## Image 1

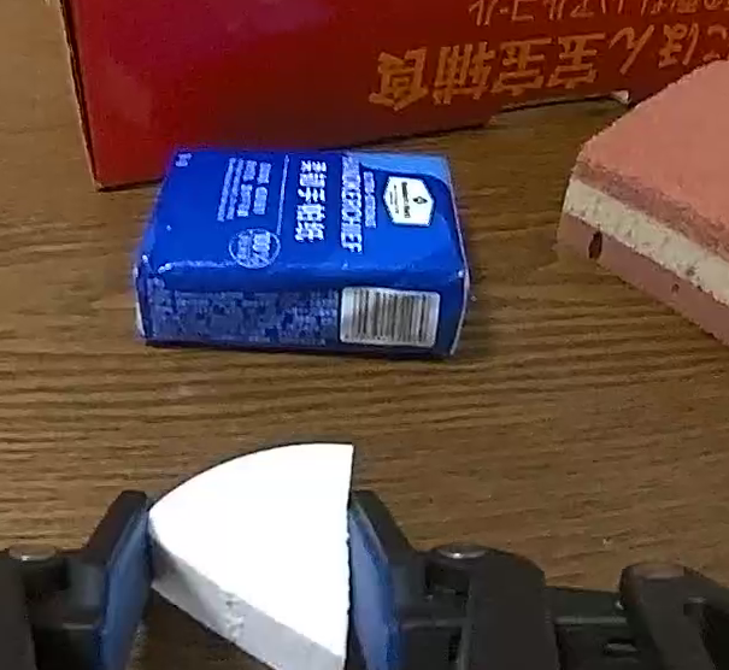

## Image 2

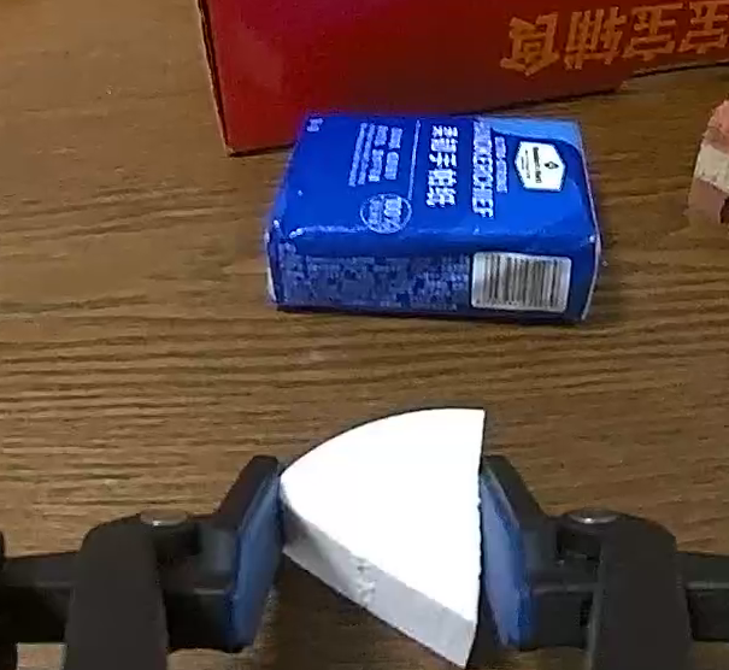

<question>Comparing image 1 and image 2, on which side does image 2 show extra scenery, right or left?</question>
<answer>left</answer>
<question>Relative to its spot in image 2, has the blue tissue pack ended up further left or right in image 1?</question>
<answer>left</answer>
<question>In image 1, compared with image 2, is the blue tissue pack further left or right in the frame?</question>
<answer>left</answer>
